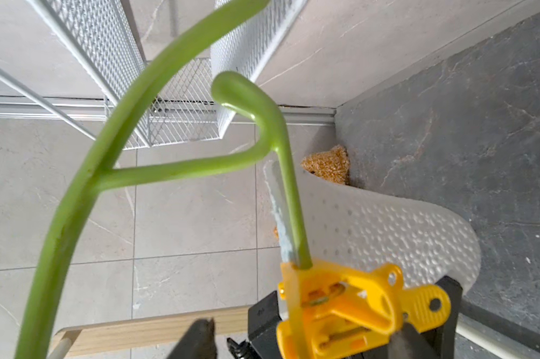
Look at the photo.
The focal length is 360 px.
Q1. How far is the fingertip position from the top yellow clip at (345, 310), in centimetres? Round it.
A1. Estimated at 3 cm.

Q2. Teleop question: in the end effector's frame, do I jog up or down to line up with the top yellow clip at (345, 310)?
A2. You'd move down.

